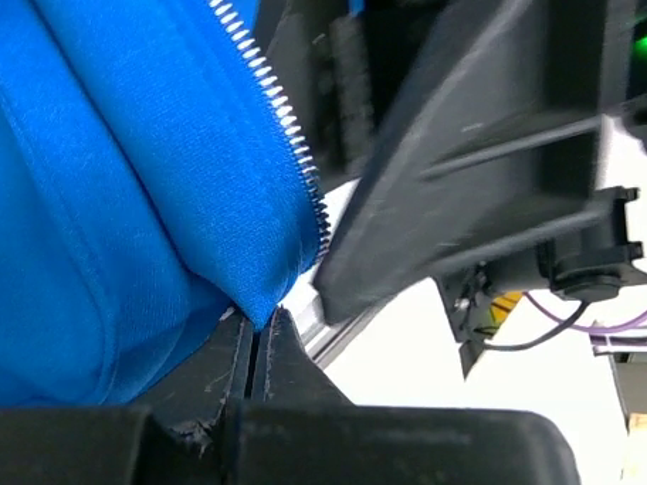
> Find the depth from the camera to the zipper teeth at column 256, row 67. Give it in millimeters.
I'd estimate 121 mm.
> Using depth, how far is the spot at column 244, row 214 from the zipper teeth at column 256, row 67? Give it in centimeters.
The distance is about 3.2 cm.
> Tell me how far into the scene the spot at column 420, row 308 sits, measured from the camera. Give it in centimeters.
Approximately 46.7 cm.
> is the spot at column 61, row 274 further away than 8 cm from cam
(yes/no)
yes
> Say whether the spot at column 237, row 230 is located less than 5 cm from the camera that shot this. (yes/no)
no
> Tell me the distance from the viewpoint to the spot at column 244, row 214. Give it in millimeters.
Estimated at 120 mm.
